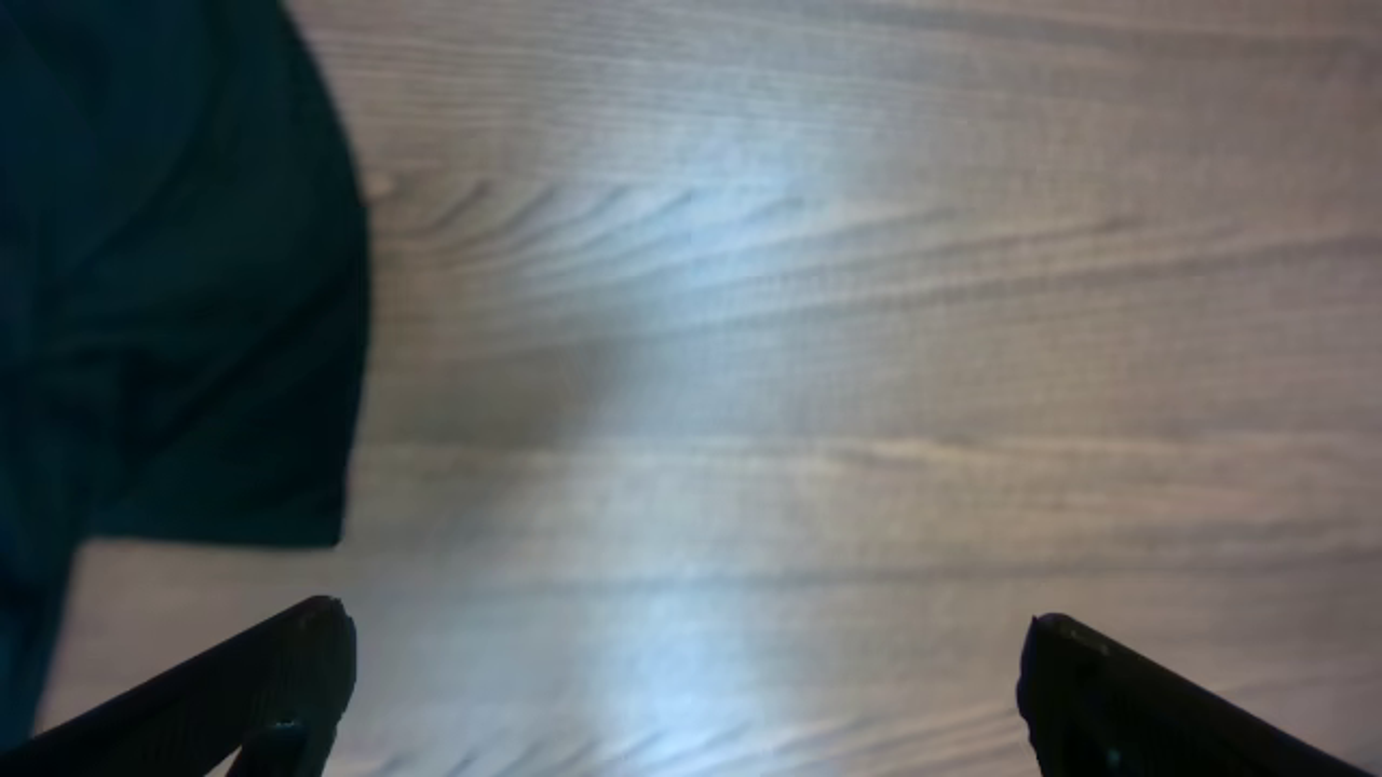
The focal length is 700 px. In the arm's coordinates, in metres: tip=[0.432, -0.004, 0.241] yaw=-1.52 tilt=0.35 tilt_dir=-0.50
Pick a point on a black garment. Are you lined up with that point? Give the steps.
Black garment: at (184, 262)
Going straight down, the gripper lands at: (594, 379)
Error right in the image ≈ -0.166 m
Error up in the image ≈ 0.054 m
Image right, in the arm's axes = (cos(yaw), sin(yaw)) = (cos(-1.52), sin(-1.52)) = (0.051, -0.999)
Image up, in the arm's axes = (-sin(yaw), cos(yaw)) = (0.999, 0.051)
Move = error right × image right + error up × image up = -0.166 × (0.051, -0.999) + 0.054 × (0.999, 0.051) = (0.045, 0.169) m
Target = tip + move = (0.432, -0.004) + (0.045, 0.169) = (0.477, 0.165) m
Distance to move = √(0.045² + 0.169²) = 0.175 m
Lined up (within 0.02 m)? 0.175 ≥ 0.02, so no
